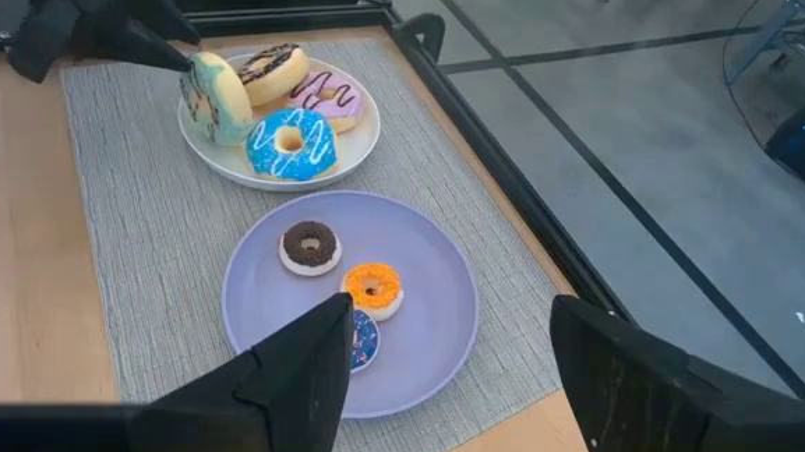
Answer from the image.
Right now, the lilac plate near <438, 325> is 269 mm from the gripper tips.
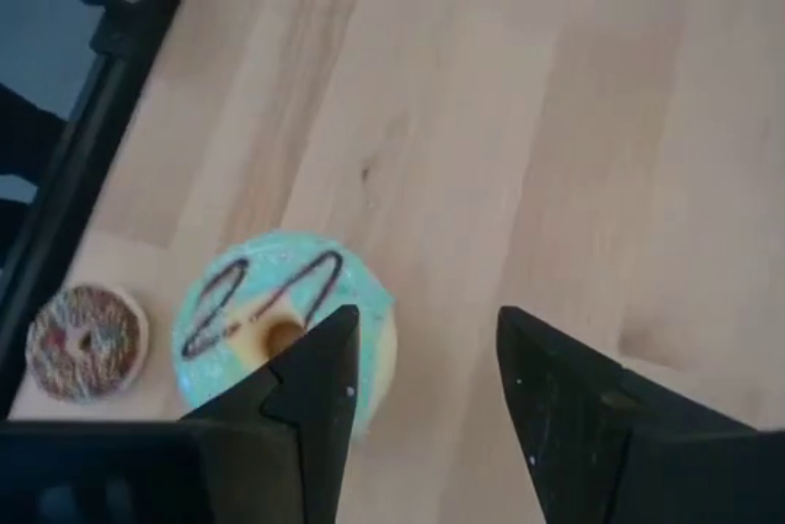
Right now, the chocolate sprinkled donut near <87, 342> is 150 mm from the gripper tips.
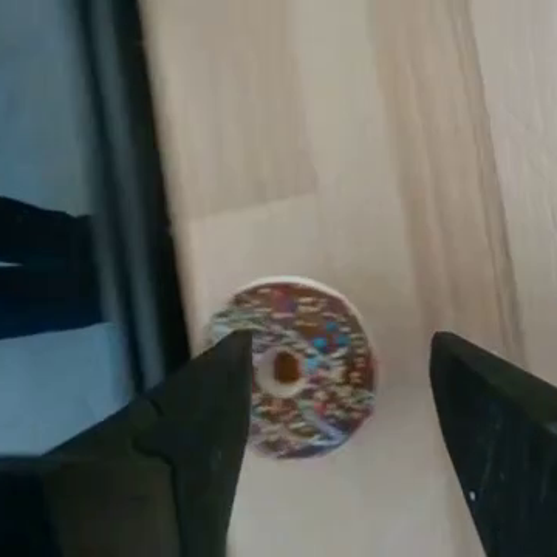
Right now, the sprinkled donut near <294, 386> is 24 mm from the gripper tips.
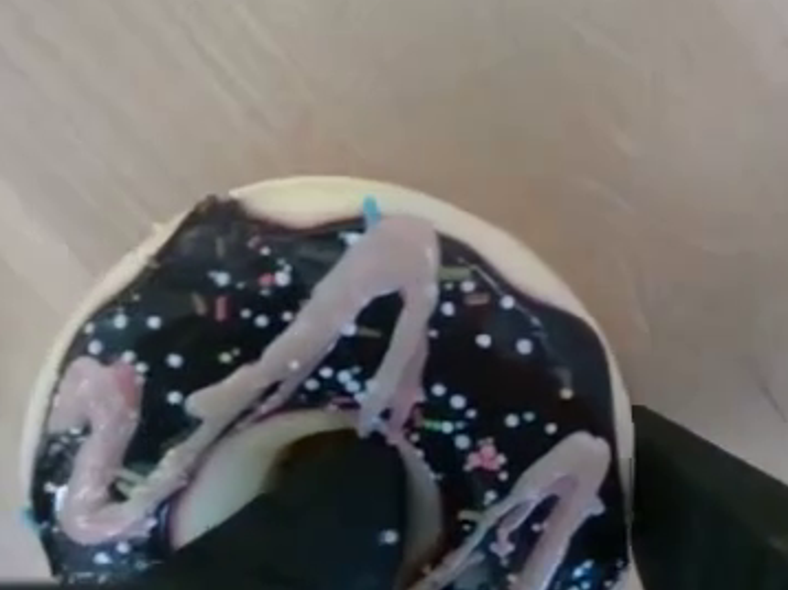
Right now, the chocolate-iced donut near <263, 293> is 51 mm from the gripper tips.
